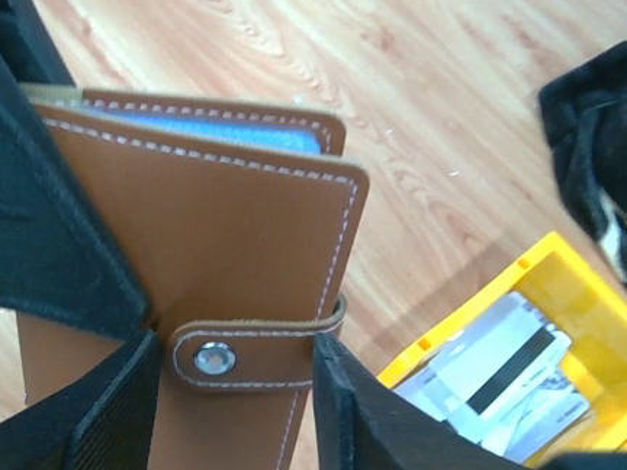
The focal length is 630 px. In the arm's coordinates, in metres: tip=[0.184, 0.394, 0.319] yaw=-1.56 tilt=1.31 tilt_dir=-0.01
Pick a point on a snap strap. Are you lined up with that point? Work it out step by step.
Snap strap: pixel (254, 356)
Going straight down, the gripper lands at: (236, 349)
Gap right in the image ~ 0.004 m
Gap up in the image ~ -0.003 m
Image right, in the arm's axes = (cos(yaw), sin(yaw)) = (cos(-1.56), sin(-1.56)) = (0.011, -1.000)
Image up, in the arm's axes = (-sin(yaw), cos(yaw)) = (1.000, 0.011)
Move = gap right * image right + gap up * image up = 0.004 * (0.011, -1.000) + (-0.003) * (1.000, 0.011) = (-0.003, -0.004) m
Target = tip + move = (0.184, 0.394) + (-0.003, -0.004) = (0.181, 0.390) m
Distance to move = sqrt((-0.003)**2 + (-0.004)**2) = 0.005 m
Lined up (within 0.02 m)? 0.005 < 0.02, so yes
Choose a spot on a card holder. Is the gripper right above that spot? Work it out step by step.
Card holder: pixel (232, 244)
Going straight down, the gripper lands at: (236, 349)
Gap right in the image ~ -0.002 m
Gap up in the image ~ 0.016 m
Image right, in the arm's axes = (cos(yaw), sin(yaw)) = (cos(-1.56), sin(-1.56)) = (0.011, -1.000)
Image up, in the arm's axes = (-sin(yaw), cos(yaw)) = (1.000, 0.011)
Move = gap right * image right + gap up * image up = -0.002 * (0.011, -1.000) + 0.016 * (1.000, 0.011) = (0.016, 0.002) m
Target = tip + move = (0.184, 0.394) + (0.016, 0.002) = (0.200, 0.396) m
Distance to move = sqrt(0.016**2 + 0.002**2) = 0.016 m
Lined up (within 0.02 m)? 0.016 < 0.02, so yes
